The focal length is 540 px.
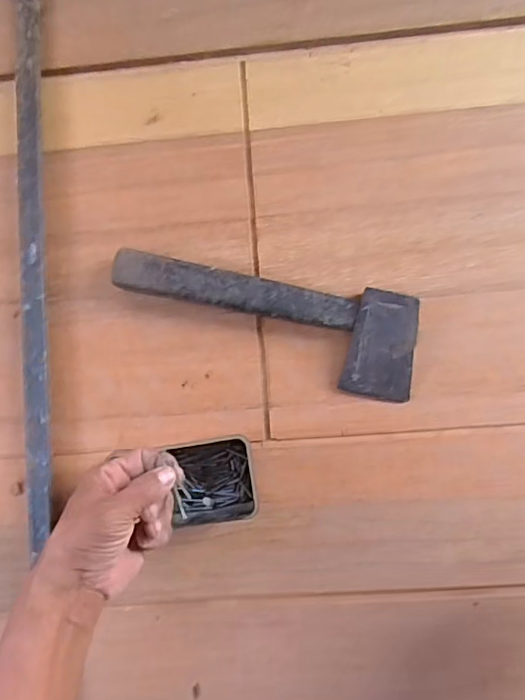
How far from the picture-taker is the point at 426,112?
58.8 centimetres

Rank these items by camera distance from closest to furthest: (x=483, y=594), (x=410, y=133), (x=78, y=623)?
(x=78, y=623)
(x=483, y=594)
(x=410, y=133)

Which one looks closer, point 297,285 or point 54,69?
point 297,285

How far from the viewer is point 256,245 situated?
1.955ft

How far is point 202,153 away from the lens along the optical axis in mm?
610

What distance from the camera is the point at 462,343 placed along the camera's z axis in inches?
22.64

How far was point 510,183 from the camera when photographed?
1.881 ft

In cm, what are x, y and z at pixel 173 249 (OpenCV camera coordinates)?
(-9.8, -11.2, 59.9)

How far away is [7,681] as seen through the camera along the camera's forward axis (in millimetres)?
361

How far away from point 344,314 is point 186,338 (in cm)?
17.4

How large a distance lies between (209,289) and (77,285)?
0.525 ft

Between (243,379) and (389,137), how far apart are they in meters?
0.31

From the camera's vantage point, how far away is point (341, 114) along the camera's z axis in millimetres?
597

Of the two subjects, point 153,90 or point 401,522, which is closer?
point 401,522

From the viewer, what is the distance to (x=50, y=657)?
1.241 ft

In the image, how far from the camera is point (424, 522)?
1.807ft

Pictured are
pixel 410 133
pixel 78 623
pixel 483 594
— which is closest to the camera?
pixel 78 623

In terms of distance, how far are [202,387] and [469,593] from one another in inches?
13.42

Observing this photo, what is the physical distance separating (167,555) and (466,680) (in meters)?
0.32

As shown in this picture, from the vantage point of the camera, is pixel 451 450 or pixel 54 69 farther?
pixel 54 69

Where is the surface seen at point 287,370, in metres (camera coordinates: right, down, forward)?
(0.027, 0.022, 0.576)

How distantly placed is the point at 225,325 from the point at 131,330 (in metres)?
0.10

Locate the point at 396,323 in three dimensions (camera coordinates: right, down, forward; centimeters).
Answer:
(13.5, -2.7, 54.0)
